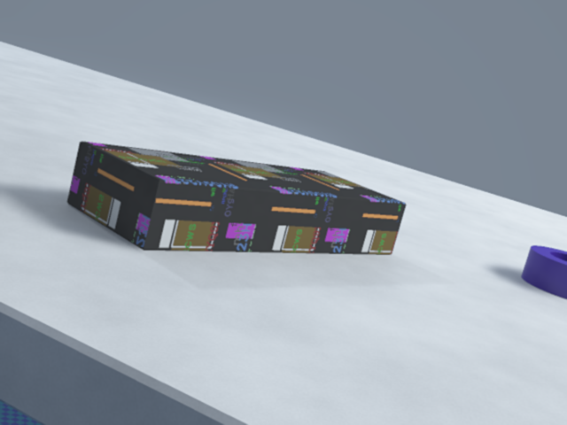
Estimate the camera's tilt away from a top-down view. ~79°.
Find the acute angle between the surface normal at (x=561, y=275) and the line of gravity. ~90°.
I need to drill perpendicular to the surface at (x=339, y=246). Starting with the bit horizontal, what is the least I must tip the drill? ~0°.
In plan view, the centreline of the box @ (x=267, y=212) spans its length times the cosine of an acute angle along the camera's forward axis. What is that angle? ~44°.
